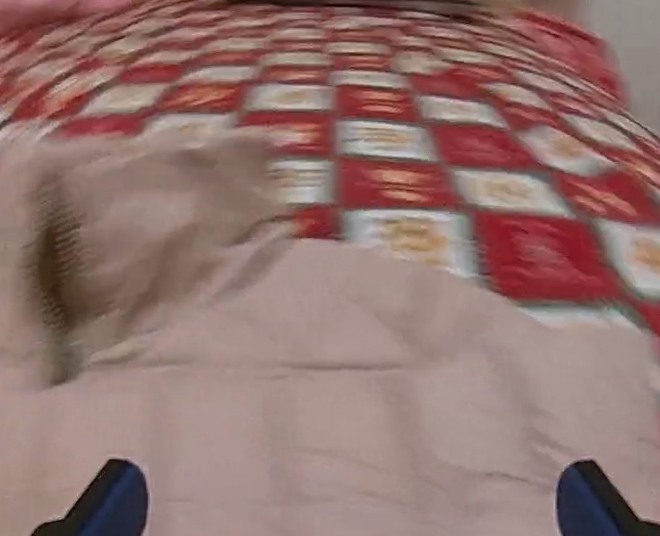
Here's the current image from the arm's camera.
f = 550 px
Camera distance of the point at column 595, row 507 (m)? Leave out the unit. 0.087
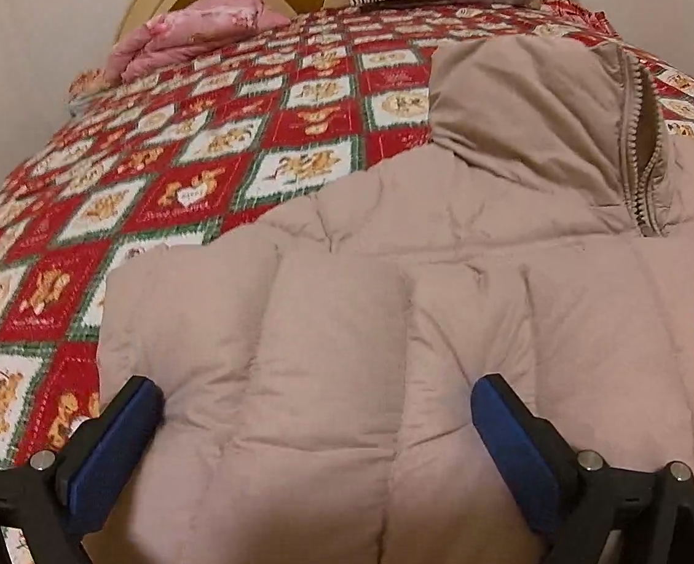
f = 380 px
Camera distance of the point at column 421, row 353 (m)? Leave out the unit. 0.118
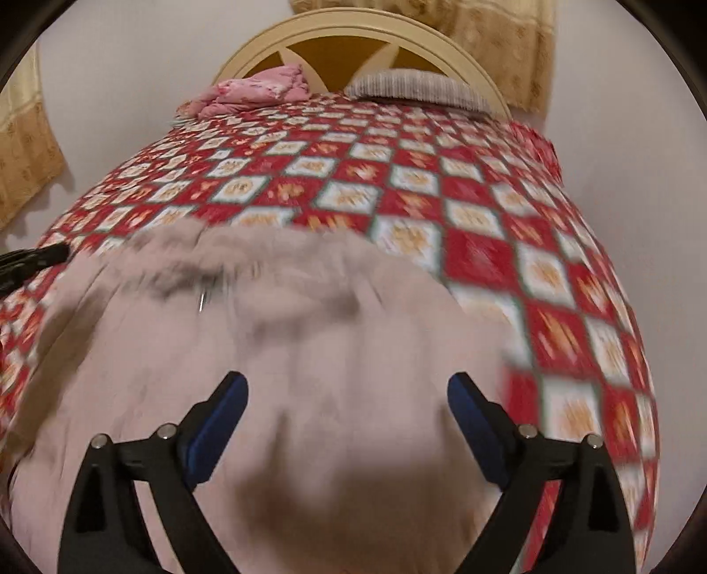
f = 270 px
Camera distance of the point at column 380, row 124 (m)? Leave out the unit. 0.672
